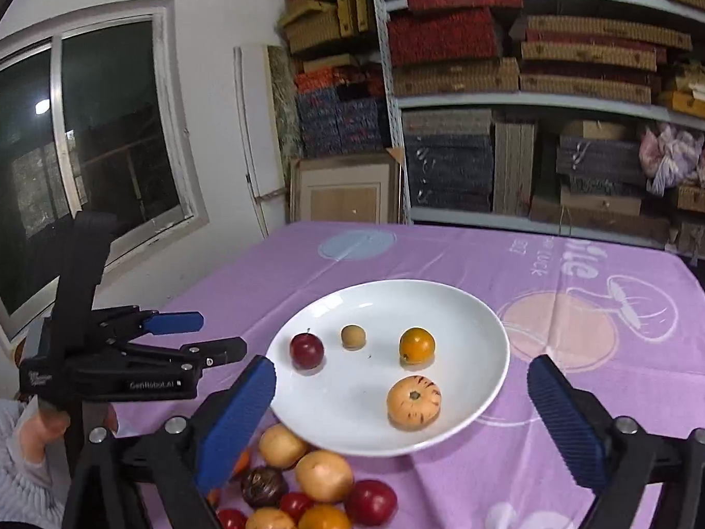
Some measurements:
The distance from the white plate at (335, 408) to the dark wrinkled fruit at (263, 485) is 10.8 centimetres.
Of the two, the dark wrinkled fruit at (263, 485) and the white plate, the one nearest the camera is the dark wrinkled fruit.
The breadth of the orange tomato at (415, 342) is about 3.7 centimetres.
